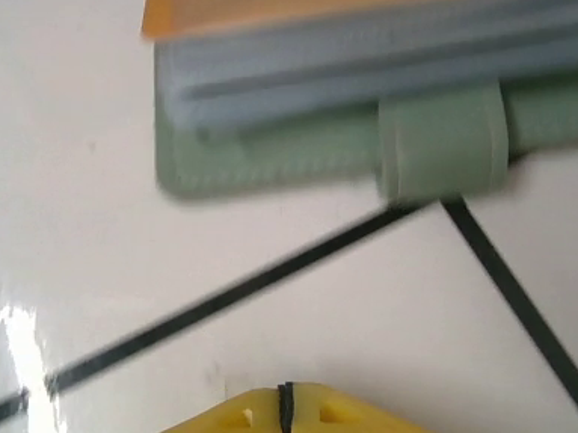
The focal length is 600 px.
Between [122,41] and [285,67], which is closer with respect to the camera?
[285,67]

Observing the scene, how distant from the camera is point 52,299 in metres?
0.111

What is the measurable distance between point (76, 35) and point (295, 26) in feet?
0.191

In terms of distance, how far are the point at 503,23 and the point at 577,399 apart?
64 millimetres

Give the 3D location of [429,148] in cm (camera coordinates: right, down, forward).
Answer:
(2.4, -1.2, 10.4)

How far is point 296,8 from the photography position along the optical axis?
108mm

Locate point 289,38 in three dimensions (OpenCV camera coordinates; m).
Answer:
(0.000, -0.032, 0.107)

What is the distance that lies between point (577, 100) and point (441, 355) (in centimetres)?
5.5

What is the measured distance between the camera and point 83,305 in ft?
0.361

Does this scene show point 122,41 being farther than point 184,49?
Yes

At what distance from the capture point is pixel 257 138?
0.116 metres

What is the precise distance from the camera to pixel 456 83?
4.25 inches

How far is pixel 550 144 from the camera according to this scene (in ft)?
0.369

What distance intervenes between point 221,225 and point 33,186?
0.135 ft

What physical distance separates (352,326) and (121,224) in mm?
49

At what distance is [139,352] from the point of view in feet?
0.347

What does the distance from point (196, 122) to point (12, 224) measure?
1.72 inches

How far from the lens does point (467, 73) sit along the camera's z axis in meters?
0.107

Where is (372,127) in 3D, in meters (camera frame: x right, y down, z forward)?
(0.016, -0.017, 0.113)

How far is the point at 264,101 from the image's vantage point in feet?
0.359

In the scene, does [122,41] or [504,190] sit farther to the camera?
[122,41]
